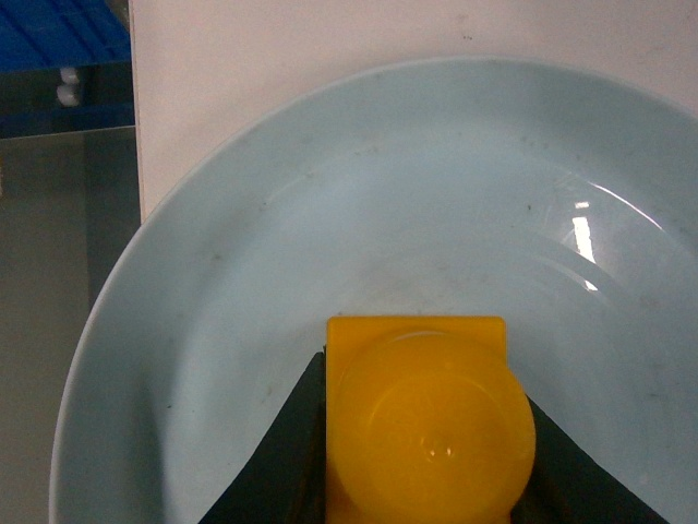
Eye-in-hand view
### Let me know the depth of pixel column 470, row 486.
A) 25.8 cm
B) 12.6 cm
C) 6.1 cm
C)

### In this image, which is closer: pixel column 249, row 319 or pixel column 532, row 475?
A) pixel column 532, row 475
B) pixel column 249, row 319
A)

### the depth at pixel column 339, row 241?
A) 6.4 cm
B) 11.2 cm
B)

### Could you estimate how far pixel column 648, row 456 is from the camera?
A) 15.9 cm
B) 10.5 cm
B)

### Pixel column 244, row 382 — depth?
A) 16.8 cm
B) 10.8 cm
B)

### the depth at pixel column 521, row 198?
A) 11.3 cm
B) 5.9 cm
A)

